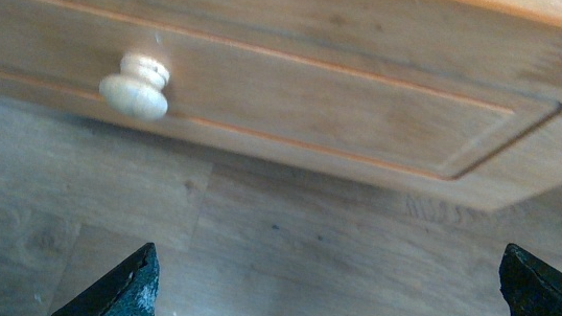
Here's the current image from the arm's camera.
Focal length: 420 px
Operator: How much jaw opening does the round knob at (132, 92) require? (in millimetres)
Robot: 21 mm.
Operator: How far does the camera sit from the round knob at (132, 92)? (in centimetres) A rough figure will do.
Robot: 16 cm.
